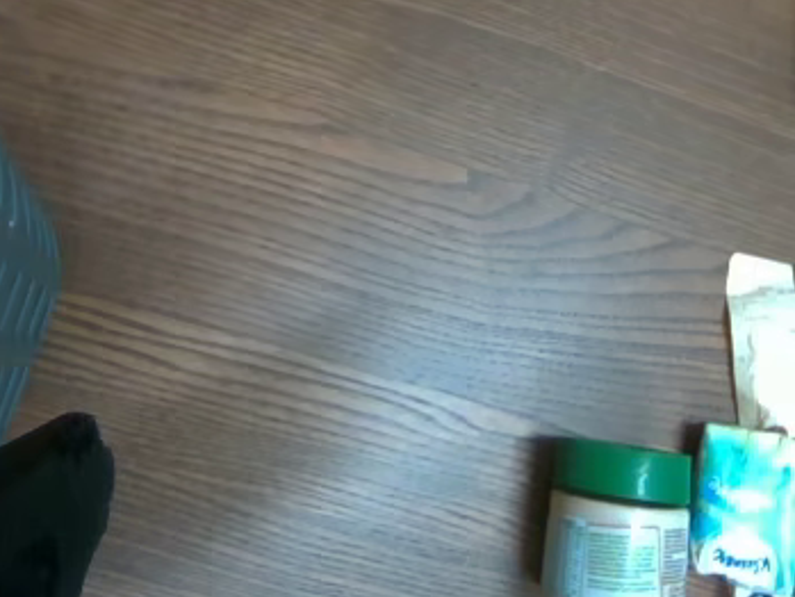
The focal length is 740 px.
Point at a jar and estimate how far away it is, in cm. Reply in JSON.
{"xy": [616, 550], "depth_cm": 33.3}
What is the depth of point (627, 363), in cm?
42.2
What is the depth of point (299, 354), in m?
0.38
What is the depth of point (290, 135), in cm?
40.3
